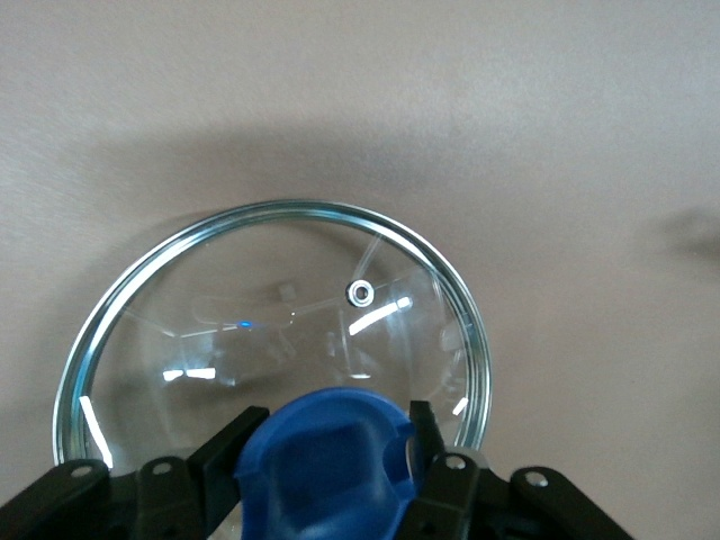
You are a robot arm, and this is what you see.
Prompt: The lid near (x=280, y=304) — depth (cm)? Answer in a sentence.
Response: Its depth is about 16.7cm.

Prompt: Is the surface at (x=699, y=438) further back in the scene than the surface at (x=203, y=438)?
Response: Yes

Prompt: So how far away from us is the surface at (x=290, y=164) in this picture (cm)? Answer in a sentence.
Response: I'd say 18.9cm.

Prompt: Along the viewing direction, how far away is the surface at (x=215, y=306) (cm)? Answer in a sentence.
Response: I'd estimate 16.0cm.

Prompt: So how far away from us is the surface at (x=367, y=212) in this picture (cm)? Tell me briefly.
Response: 16.8cm from the camera.

